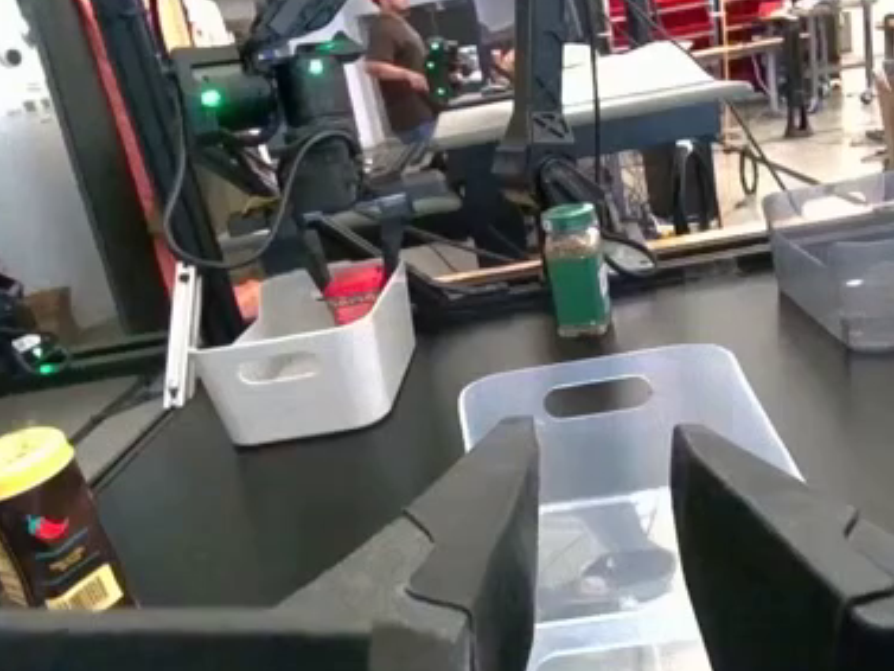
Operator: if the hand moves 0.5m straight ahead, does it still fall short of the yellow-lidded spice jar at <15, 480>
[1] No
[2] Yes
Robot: 1
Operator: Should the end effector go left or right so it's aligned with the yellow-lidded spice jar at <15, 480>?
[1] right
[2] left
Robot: 2
